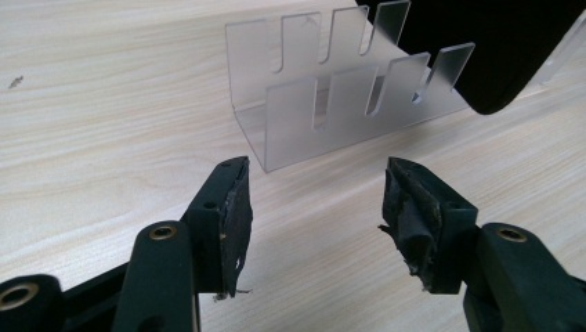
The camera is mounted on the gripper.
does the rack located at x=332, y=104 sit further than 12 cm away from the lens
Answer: Yes
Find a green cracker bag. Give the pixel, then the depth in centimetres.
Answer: Not in frame
